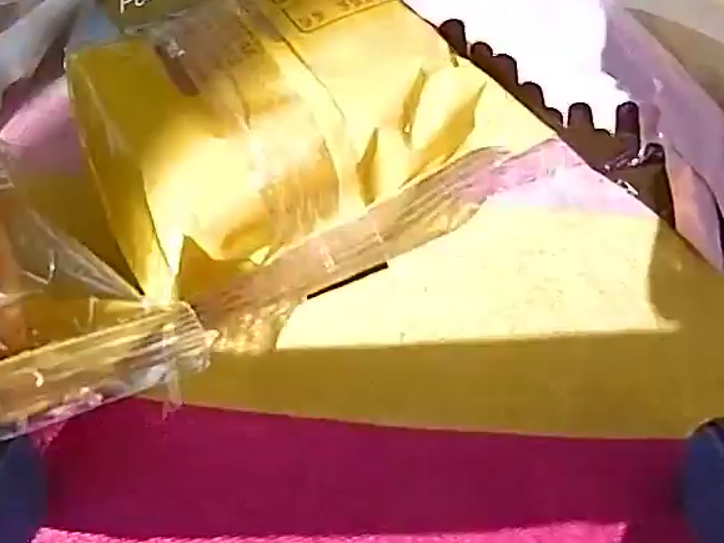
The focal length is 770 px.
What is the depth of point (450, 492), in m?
0.111
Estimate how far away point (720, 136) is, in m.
0.132
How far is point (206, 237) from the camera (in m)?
0.106
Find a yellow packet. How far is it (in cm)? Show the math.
Position in the image: (287, 134)
Edges: (107, 212), (480, 71)
Apparent size = √((480 - 107)² + (212 - 71)²) = 399 px
Physical size ≈ 6.1 cm
Distance = focal length · physical size / apparent size = 770 · 6.1 / 399 = 11.8 cm
